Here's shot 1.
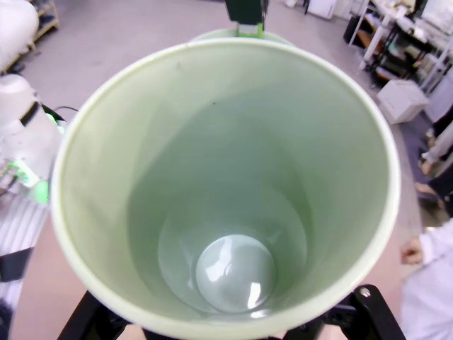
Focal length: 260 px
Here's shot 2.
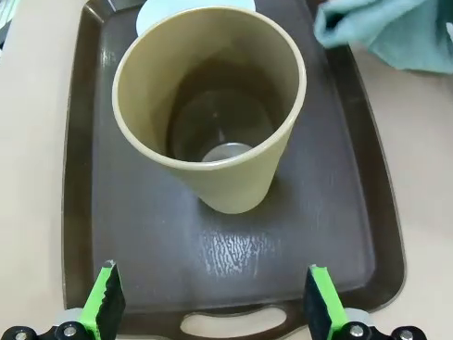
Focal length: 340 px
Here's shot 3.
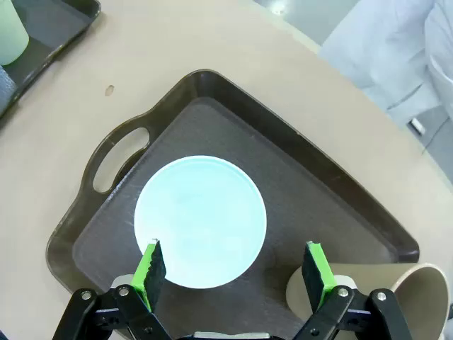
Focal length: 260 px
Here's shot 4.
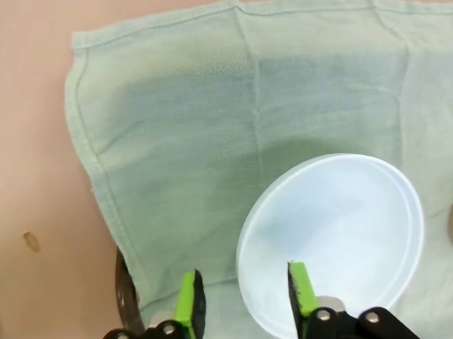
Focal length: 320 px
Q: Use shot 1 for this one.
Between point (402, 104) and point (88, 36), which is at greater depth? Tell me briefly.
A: The more distant is point (88, 36).
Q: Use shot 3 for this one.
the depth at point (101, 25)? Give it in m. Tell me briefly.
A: Looks like 0.29 m.
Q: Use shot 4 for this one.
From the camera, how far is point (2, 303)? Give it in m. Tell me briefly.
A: 0.19 m from the camera.
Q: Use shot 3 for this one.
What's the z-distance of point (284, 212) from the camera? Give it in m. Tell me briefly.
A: I'd say 0.28 m.
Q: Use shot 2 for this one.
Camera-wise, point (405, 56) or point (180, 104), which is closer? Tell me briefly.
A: It's point (180, 104).
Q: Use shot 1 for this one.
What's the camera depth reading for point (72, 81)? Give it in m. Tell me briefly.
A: About 1.69 m.
